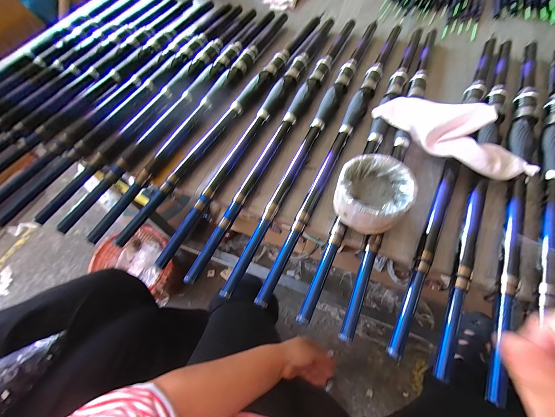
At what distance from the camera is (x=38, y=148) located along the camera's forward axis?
0.421 meters

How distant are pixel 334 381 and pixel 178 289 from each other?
2.269ft

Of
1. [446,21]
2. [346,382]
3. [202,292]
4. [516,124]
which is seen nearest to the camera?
[516,124]

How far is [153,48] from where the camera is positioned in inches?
20.62

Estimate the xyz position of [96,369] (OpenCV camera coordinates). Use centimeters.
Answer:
(-32.3, 28.7, 43.5)

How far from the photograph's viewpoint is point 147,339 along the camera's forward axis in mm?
526

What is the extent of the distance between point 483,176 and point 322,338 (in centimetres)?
83.9

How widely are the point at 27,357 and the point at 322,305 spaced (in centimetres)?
86.6

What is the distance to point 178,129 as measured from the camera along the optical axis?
40.1 cm

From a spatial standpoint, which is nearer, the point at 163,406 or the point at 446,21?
the point at 163,406

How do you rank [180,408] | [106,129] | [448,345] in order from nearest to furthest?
[448,345] < [180,408] < [106,129]

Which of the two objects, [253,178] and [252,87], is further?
[252,87]

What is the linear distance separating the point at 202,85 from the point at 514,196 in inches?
20.28

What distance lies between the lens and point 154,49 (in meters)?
0.526

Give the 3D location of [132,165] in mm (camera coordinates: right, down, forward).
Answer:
(-231, -69, 388)

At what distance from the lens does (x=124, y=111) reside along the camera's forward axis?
43.9 centimetres

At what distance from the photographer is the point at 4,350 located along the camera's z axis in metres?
0.414

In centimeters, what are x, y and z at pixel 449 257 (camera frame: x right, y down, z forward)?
(20.5, 5.8, 29.0)

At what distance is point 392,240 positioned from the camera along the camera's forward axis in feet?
1.010

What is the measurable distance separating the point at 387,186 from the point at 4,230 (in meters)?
1.591

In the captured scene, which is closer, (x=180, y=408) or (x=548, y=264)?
(x=548, y=264)

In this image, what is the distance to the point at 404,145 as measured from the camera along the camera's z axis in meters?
0.359

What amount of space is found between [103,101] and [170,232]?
1.869 feet
